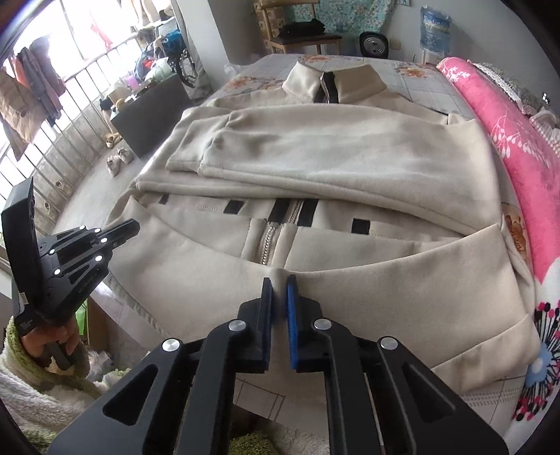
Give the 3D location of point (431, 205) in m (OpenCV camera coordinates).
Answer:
(0.137, -0.023, 0.155)

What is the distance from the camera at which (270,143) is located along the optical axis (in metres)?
0.251

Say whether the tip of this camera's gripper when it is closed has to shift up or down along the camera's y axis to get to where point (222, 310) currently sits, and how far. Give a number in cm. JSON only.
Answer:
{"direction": "down", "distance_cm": 2.3}

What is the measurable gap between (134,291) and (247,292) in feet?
0.429

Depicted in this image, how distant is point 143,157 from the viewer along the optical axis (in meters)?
1.314

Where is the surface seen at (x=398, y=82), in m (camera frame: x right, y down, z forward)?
(0.266, -0.329, 0.335)

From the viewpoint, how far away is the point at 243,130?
10.65 inches

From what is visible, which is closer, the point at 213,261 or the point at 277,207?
the point at 213,261

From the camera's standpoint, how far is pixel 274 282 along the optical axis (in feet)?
0.425

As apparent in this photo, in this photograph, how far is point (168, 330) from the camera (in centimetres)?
15.9

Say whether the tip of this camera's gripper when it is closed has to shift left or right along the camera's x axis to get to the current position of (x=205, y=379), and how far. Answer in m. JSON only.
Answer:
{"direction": "left", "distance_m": 0.022}

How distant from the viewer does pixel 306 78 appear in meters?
0.286

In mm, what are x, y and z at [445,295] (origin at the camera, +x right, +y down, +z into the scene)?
(129, 49, 124)

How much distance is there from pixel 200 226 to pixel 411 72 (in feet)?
1.973

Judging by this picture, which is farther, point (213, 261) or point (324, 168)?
point (324, 168)

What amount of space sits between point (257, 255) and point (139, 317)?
0.495ft

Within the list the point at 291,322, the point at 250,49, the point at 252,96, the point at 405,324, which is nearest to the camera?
the point at 291,322

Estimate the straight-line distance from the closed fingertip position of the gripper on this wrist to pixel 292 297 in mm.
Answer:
27

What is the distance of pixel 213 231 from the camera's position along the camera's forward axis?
0.206 m

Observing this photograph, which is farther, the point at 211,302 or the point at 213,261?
the point at 213,261

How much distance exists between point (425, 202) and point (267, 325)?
0.546 feet

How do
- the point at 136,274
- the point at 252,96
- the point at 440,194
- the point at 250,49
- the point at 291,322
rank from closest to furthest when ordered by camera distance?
the point at 291,322, the point at 440,194, the point at 136,274, the point at 252,96, the point at 250,49

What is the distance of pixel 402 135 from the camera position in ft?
0.681

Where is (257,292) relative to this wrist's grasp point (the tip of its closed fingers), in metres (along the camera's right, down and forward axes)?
(-0.016, 0.007, 0.022)

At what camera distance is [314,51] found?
1.314m

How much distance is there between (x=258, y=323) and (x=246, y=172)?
0.172 metres

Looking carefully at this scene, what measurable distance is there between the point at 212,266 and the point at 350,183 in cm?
14.1
